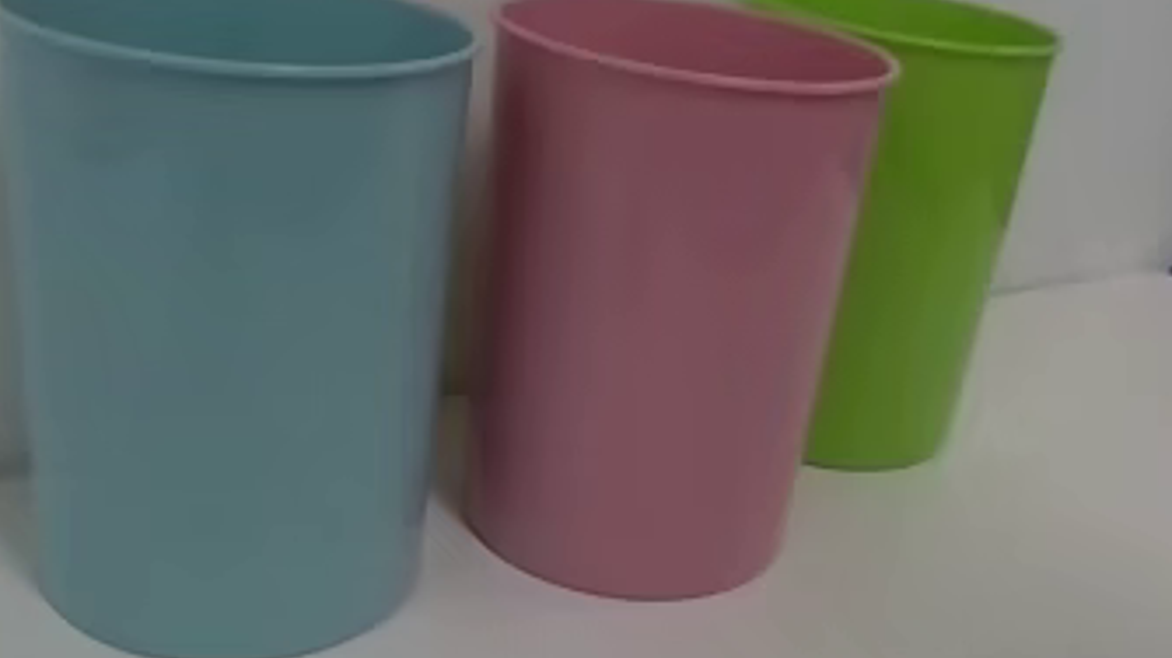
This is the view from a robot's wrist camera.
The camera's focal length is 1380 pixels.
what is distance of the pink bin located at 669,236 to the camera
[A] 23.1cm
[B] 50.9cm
[B]
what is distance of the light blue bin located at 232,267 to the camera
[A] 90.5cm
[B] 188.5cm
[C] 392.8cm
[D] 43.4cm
[D]
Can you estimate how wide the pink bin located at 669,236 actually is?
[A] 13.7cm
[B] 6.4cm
[A]
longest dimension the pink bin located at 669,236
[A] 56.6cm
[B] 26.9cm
[B]
